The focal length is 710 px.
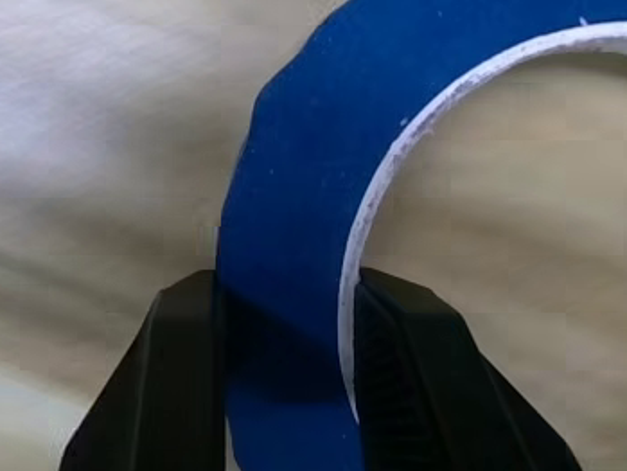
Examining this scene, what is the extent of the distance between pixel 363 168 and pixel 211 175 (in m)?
0.026

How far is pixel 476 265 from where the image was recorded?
0.376ft

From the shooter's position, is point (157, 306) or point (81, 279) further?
point (81, 279)

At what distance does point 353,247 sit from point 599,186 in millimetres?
46

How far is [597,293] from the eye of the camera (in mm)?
119

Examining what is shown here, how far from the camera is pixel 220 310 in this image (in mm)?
84

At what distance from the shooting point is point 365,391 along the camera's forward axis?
0.088 metres

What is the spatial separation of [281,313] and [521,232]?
43 mm

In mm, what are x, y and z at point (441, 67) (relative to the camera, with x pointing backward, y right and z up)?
(-94, 16, 22)

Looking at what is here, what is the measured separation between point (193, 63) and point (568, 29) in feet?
0.170

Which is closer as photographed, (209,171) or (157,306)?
(157,306)

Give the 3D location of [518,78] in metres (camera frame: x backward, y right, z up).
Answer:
(-0.115, 0.031, 0.024)

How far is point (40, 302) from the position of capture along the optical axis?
0.347ft

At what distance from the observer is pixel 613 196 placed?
4.62 inches

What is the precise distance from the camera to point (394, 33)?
0.093 meters

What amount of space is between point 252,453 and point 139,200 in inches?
1.60

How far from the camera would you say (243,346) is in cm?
9.3

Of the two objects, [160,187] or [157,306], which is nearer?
[157,306]

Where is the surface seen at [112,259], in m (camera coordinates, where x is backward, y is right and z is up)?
(-0.107, -0.031, -0.004)

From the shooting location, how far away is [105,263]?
0.107 metres
